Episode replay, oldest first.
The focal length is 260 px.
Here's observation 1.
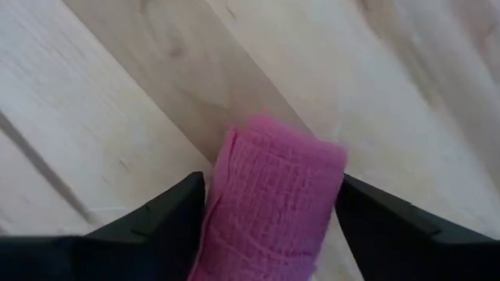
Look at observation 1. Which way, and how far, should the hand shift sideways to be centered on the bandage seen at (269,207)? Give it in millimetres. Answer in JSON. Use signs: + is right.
{"right_mm": -4}
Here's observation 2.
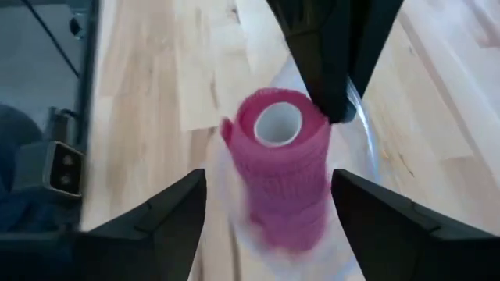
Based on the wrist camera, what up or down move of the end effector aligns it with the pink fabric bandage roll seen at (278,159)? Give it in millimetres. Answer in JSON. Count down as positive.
{"down_mm": -18}
